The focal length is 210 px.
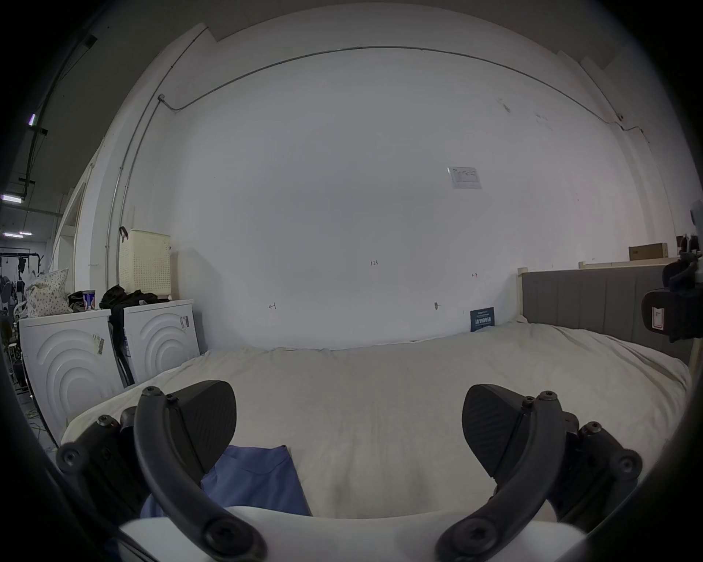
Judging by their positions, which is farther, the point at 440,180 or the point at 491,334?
the point at 440,180

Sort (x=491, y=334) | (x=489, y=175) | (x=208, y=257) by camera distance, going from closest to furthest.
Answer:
(x=491, y=334)
(x=489, y=175)
(x=208, y=257)

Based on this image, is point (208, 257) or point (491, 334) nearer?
point (491, 334)

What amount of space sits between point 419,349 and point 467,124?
5.359 ft

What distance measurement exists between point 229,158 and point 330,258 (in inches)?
46.66

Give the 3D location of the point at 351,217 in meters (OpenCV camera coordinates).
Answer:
(-0.001, -0.383, 1.192)

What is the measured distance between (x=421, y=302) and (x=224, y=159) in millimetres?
1797

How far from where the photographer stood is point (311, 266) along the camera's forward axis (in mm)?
1211

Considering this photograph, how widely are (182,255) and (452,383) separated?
1908mm

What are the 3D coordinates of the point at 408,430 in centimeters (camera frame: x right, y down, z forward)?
(13.1, 34.4, 39.4)

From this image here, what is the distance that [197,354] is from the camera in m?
1.118

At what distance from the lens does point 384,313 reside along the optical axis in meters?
1.174

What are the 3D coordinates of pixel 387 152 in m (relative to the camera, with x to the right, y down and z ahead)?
(0.229, -0.846, 1.172)

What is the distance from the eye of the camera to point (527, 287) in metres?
0.960

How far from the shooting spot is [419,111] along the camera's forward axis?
1148 mm

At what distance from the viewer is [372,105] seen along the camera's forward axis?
117.5cm

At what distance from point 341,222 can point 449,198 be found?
2.286 ft

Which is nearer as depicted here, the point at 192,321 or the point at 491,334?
the point at 491,334

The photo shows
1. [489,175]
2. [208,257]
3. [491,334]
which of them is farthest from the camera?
[208,257]

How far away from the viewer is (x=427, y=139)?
1.148 metres

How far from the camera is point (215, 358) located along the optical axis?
928 millimetres

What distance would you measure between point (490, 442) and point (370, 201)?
125.8cm

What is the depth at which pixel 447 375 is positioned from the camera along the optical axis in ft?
2.053
